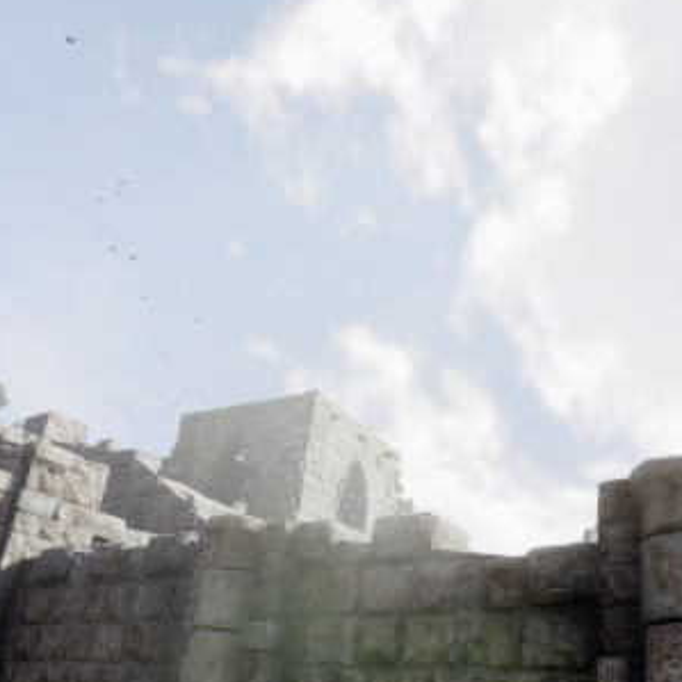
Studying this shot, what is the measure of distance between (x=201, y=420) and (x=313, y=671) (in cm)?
2072

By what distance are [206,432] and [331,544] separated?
779 inches

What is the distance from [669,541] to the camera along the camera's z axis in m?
4.84

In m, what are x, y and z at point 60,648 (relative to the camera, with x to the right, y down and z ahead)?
(-3.53, 3.97, 9.26)

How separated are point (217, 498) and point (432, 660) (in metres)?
20.0

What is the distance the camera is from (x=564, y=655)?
17.7ft

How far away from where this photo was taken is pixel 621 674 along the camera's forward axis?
4.82m

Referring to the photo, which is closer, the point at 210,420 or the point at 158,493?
the point at 158,493

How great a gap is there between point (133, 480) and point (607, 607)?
15.2m

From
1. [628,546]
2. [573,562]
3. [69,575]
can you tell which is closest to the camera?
[628,546]

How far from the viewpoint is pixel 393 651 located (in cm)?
635

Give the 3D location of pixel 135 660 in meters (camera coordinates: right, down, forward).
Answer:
(-2.35, 3.75, 8.35)

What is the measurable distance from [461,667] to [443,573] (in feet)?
2.78

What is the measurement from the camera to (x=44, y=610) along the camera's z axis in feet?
32.3

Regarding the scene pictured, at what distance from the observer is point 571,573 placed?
558cm

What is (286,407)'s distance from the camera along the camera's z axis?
25011 millimetres

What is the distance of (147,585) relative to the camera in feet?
29.0

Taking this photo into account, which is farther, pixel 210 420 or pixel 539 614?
pixel 210 420

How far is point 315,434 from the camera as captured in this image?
2414 centimetres

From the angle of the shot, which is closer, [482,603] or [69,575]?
[482,603]

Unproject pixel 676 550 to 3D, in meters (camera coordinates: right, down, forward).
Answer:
(2.36, 1.49, 4.77)

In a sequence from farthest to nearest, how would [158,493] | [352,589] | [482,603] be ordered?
[158,493] > [352,589] > [482,603]

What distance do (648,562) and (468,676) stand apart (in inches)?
75.0
